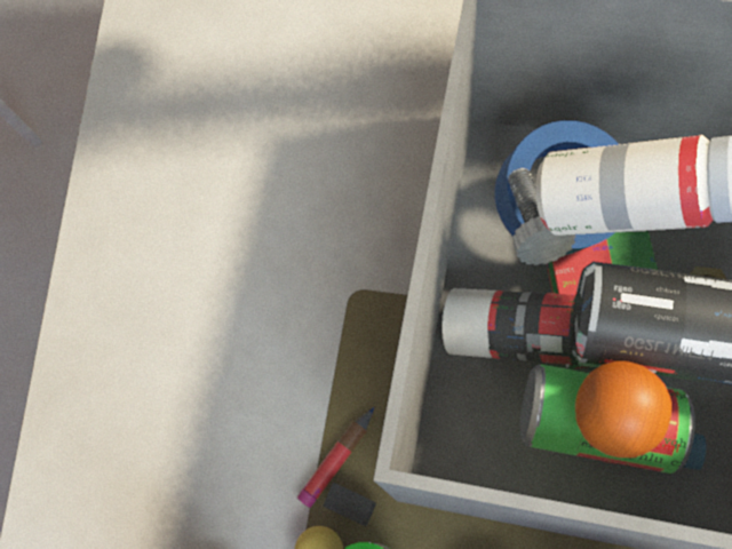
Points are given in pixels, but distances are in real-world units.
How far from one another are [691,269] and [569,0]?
28.7 cm

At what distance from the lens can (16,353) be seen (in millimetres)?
1791

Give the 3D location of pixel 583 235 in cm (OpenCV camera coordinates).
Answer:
(18.8, -3.4, 67.8)

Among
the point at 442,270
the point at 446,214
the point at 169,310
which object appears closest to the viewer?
the point at 446,214

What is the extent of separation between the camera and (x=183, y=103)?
0.87 meters

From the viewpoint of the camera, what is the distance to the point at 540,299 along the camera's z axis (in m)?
0.67

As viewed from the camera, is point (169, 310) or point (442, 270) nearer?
point (442, 270)

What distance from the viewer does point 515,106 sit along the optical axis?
0.78 meters

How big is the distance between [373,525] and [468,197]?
331mm

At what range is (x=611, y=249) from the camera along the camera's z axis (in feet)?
2.37

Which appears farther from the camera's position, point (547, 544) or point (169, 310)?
point (169, 310)

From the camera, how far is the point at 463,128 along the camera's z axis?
720mm

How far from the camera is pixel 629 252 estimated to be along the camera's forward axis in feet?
2.37

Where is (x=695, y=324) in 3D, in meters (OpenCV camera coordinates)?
(0.228, 0.034, 0.544)

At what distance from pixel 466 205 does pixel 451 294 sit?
0.420ft

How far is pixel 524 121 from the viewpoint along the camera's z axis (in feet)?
2.64

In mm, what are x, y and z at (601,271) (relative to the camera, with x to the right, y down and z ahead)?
(170, -2, 569)

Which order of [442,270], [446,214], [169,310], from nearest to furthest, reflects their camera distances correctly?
[446,214], [442,270], [169,310]

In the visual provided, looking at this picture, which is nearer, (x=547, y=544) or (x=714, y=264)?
(x=547, y=544)

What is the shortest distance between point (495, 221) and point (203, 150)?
0.32 metres

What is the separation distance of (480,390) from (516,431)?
0.05 metres

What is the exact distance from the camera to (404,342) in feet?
1.73

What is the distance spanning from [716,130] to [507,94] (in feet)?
0.67
